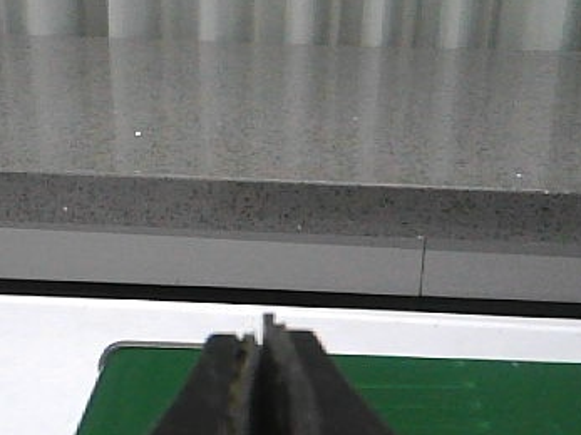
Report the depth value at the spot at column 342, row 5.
116.8 cm
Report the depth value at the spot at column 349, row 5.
116.9 cm
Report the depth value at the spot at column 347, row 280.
60.3 cm
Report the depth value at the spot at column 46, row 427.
45.2 cm
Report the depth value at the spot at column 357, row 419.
9.2 cm
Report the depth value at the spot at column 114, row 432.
33.8 cm
